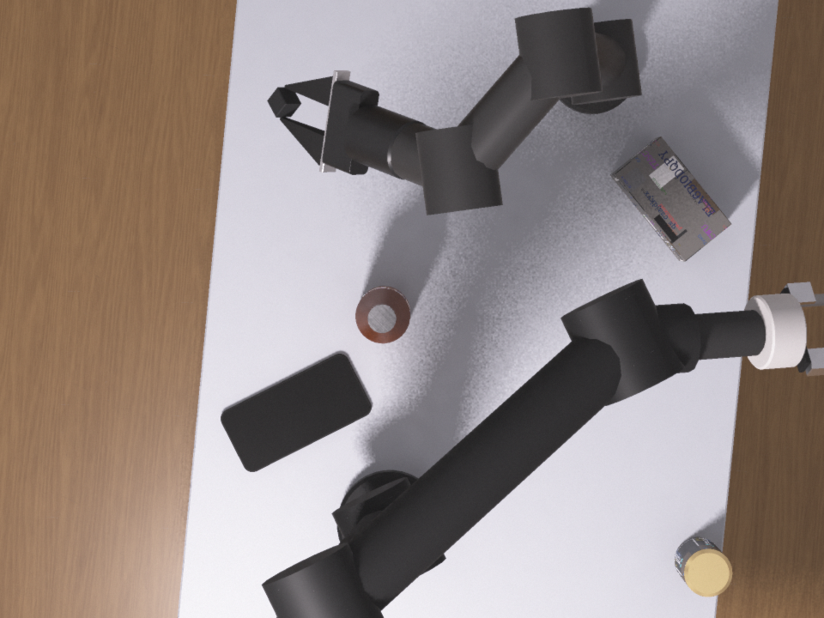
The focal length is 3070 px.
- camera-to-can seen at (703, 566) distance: 3.36 m
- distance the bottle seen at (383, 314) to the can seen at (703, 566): 0.46 m
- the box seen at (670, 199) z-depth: 3.40 m
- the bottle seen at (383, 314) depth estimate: 3.26 m
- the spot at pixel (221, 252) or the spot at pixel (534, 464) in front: the spot at pixel (534, 464)
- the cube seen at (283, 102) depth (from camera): 3.20 m
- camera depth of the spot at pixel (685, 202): 3.40 m
